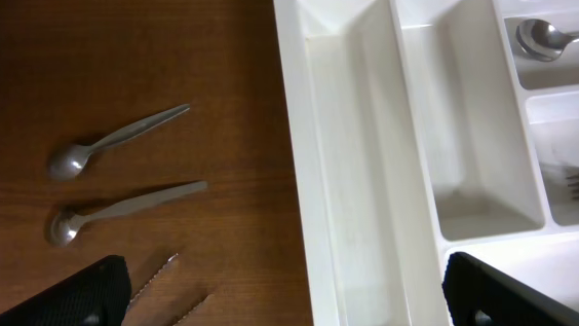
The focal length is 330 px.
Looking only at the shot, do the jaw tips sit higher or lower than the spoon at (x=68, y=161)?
In the shot, the jaw tips appear lower than the spoon at (x=68, y=161).
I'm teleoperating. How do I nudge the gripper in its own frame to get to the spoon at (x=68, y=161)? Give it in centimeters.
Go 18.3 centimetres left, 5.4 centimetres down and 17.2 centimetres forward.
